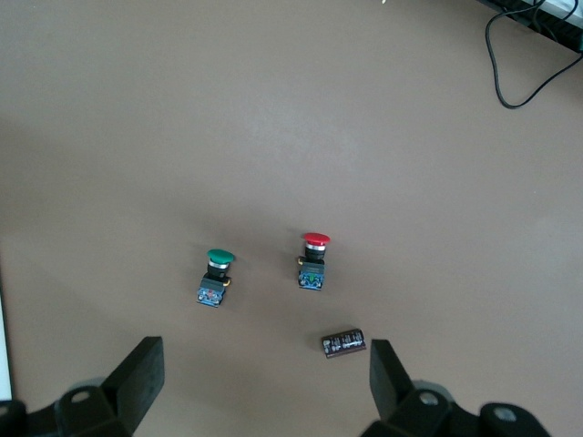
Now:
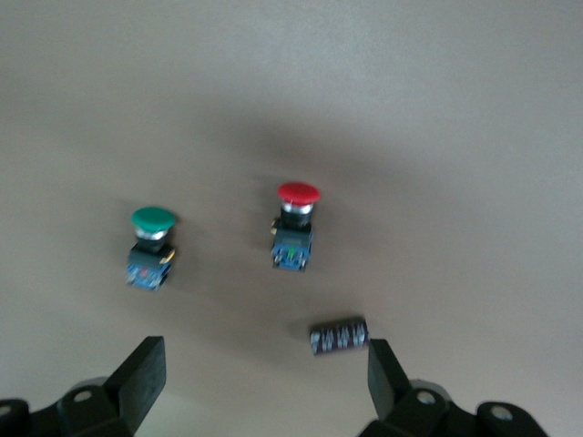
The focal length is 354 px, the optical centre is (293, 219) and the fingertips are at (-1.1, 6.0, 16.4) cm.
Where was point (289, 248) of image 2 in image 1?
[310, 274]
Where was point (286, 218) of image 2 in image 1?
[309, 254]
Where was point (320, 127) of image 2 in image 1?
[329, 199]
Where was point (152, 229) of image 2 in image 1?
[220, 262]
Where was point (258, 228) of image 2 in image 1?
[288, 264]
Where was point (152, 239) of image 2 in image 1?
[220, 268]
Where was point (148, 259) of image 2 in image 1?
[214, 283]
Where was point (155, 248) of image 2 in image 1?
[221, 275]
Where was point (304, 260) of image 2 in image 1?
[320, 282]
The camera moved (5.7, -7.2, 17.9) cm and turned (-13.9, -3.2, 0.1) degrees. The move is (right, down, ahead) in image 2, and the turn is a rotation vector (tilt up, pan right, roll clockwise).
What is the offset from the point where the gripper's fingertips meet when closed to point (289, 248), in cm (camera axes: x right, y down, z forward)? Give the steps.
In image 1: (310, 274)
Lens distortion: small
Without the rotation = (310, 274) rotated by (13.9, 3.2, -0.1) degrees = (330, 188)
Disparity in y = 188 - 248 = -60 px
Pixels from centre = 188 - 219 = -31 px
Depth = (focal length * move down - pixels from centre * move ahead) / disparity = (354 * (-7.2) - (-31) * 17.9) / (-60) = (-2548.8 - (-554.9)) / (-60) = -1993.9 / (-60) = 33.2 cm
Right of the camera = (x - centre x) * depth / focal length = (289 - 293) * 33.2 / 354 = -0.4 cm
Down from the camera = (y - centre y) * depth / focal length = (248 - 219) * 33.2 / 354 = 2.7 cm
From the fingertips = (right, down, depth) - fingertips = (-0.4, 2.7, 33.2) - (-1.1, 6.0, 16.4) = (0.7, -3.3, 16.8) cm
Would the fingertips close on that exact spot? no
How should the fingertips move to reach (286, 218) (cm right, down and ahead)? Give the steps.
In image 1: (309, 254)
Lens distortion: small
Without the rotation = (309, 254) rotated by (13.9, 3.2, -0.1) degrees = (329, 168)
Disparity in y = 168 - 218 = -50 px
Pixels from centre = 168 - 219 = -51 px
Depth = (focal length * move down - pixels from centre * move ahead) / disparity = (354 * (-7.2) - (-51) * 17.9) / (-50) = (-2548.8 - (-912.9)) / (-50) = -1635.9 / (-50) = 32.7 cm
Right of the camera = (x - centre x) * depth / focal length = (286 - 293) * 32.7 / 354 = -0.6 cm
Down from the camera = (y - centre y) * depth / focal length = (218 - 219) * 32.7 / 354 = -0.1 cm
From the fingertips = (right, down, depth) - fingertips = (-0.6, -0.1, 32.7) - (-1.1, 6.0, 16.4) = (0.5, -6.1, 16.3) cm
Would the fingertips close on that exact spot? no
